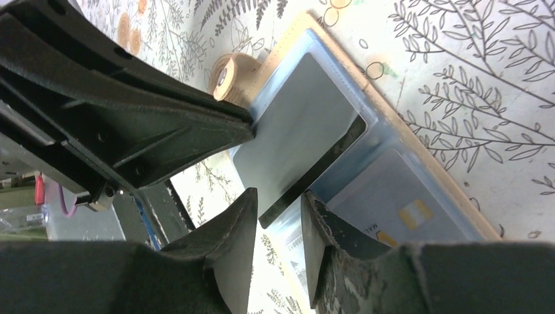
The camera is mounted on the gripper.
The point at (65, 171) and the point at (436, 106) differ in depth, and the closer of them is the point at (436, 106).
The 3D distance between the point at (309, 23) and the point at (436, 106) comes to 8.1cm.
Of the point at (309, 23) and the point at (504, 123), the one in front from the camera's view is the point at (504, 123).
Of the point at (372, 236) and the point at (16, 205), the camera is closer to the point at (372, 236).
